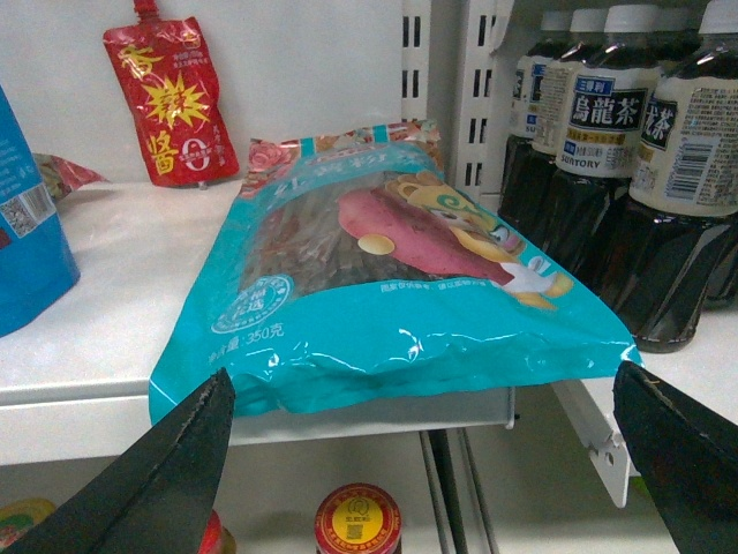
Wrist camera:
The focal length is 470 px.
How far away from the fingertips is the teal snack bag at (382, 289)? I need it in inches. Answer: 4.6in.
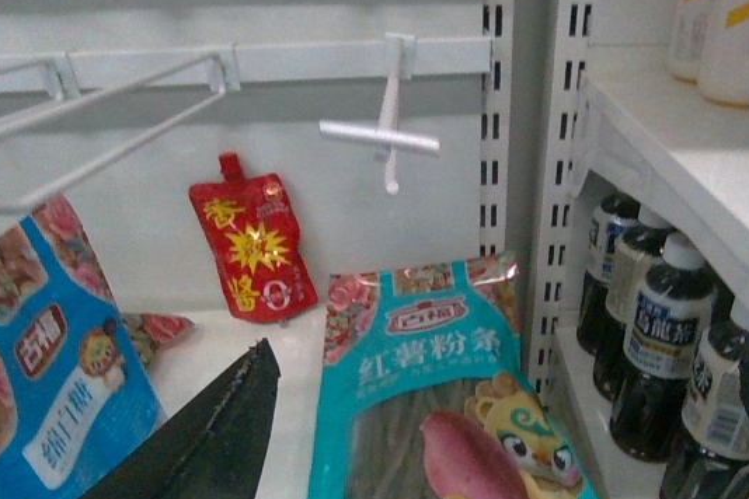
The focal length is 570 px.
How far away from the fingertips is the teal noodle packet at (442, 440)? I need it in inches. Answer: 12.5in.
